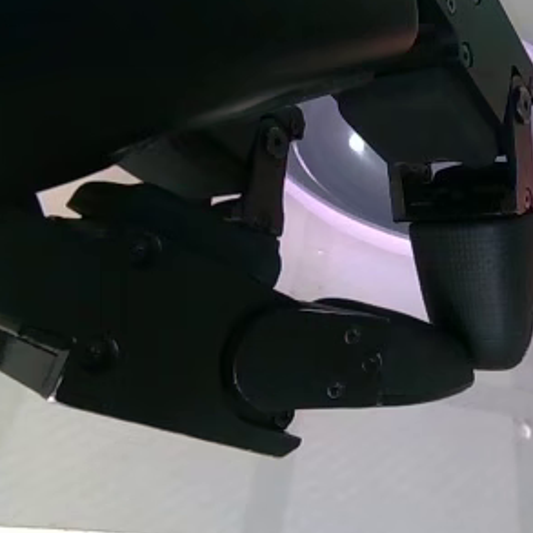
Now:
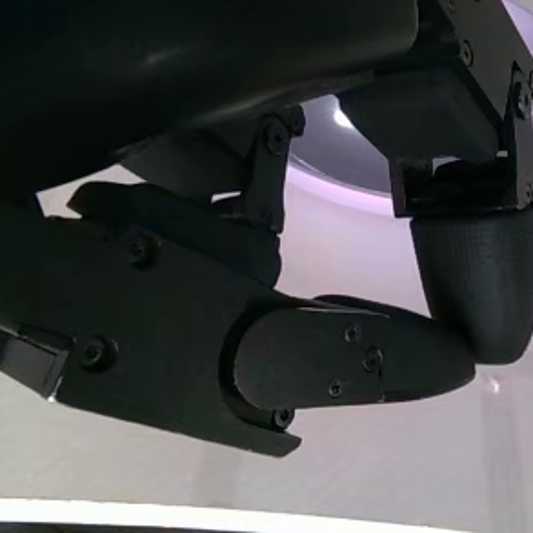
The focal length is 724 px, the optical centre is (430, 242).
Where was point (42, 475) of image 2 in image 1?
[98, 509]
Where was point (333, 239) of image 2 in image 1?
[372, 281]
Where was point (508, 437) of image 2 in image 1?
out of view
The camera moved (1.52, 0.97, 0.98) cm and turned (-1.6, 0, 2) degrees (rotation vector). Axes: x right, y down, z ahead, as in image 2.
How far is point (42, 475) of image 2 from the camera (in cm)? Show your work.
Same point in image 1: (98, 509)
Lens distortion: small
Corrected for the turn = (98, 509) rotated by (1.6, 0, -2) degrees = (110, 498)
Parallax in x = 110 − 42 = 68 px
Pixels from centre = 110 − 430 = -320 px
Depth = (focal length × move right − pixels from centre × move ahead) / parallax = (724 × 1.52 − (-320) × 0.98) / 68 = (1100.48 − (-313.6)) / 68 = 1414.08 / 68 = 20.8 cm
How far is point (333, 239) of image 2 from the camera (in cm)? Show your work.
Same point in image 1: (372, 281)
Lens distortion: small
Corrected for the turn = (372, 281) rotated by (1.6, 0, -2) degrees = (373, 263)
Parallax in x = 373 − 333 = 40 px
Pixels from centre = 373 − 430 = -57 px
Depth = (focal length × move right − pixels from centre × move ahead) / parallax = (724 × 1.52 − (-57) × 0.98) / 40 = (1100.48 − (-55.86)) / 40 = 1156.34 / 40 = 28.9 cm
